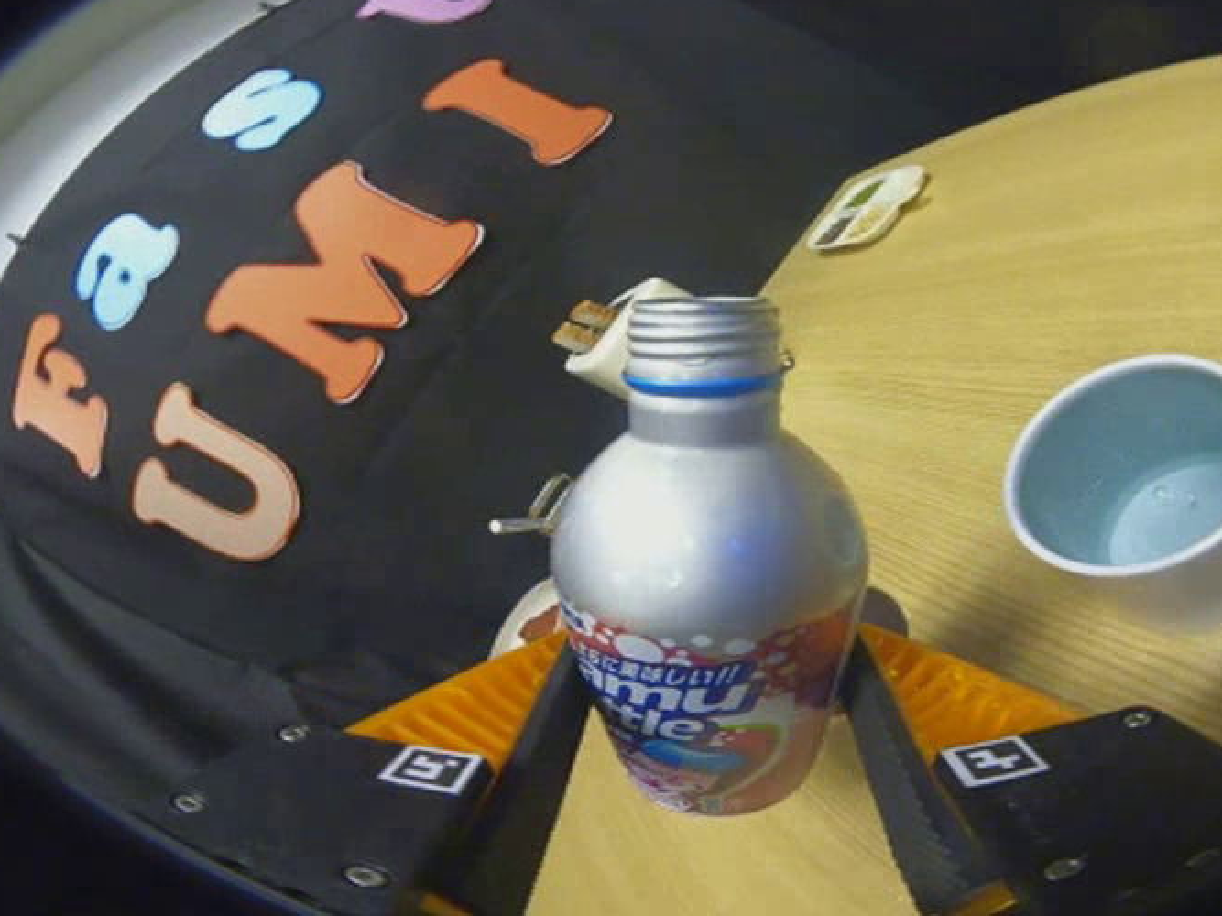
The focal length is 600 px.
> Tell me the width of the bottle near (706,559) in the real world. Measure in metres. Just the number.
0.06
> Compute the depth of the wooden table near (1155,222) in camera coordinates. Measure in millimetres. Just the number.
200
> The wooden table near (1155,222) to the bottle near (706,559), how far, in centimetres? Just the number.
28
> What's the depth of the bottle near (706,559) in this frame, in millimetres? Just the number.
93
